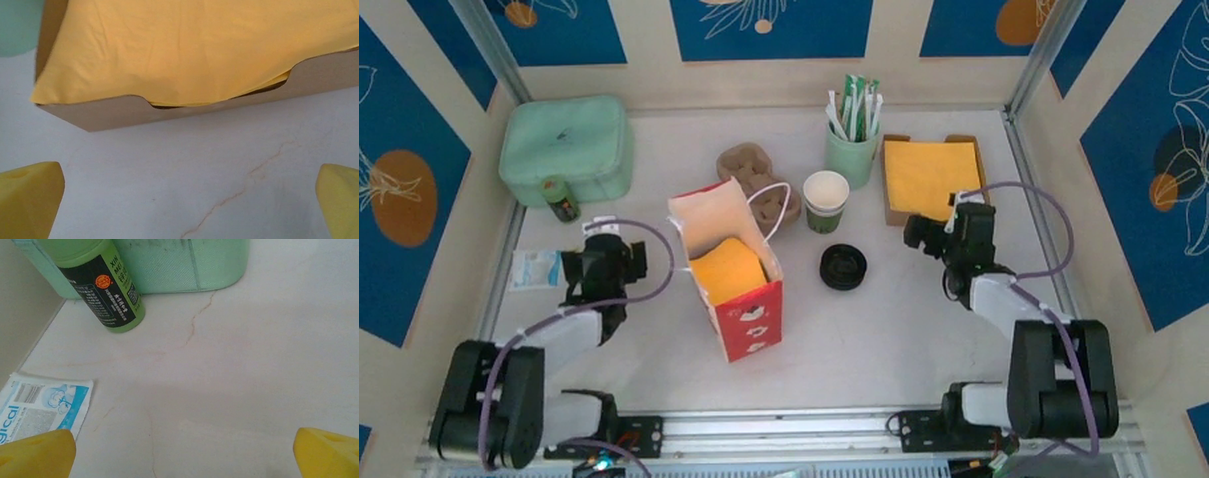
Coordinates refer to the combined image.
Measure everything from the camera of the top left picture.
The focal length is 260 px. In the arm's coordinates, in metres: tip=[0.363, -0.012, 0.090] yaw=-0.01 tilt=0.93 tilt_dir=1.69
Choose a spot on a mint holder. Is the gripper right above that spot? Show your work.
Mint holder: at (8, 0)
Going straight down, the gripper lands at: (210, 190)
Error right in the image ≈ -0.148 m
Error up in the image ≈ 0.136 m
Image right, in the arm's axes = (cos(yaw), sin(yaw)) = (cos(-0.01), sin(-0.01)) = (1.000, -0.010)
Image up, in the arm's axes = (-sin(yaw), cos(yaw)) = (0.010, 1.000)
Move = error right * image right + error up * image up = -0.148 * (1.000, -0.010) + 0.136 * (0.010, 1.000) = (-0.147, 0.137) m
New position = tip + move = (0.363, -0.012) + (-0.147, 0.137) = (0.216, 0.125) m
Length of the move = sqrt((-0.147)^2 + 0.137^2) = 0.201 m
Lined up (within 0.02 m)? 0.201 >= 0.02, so no
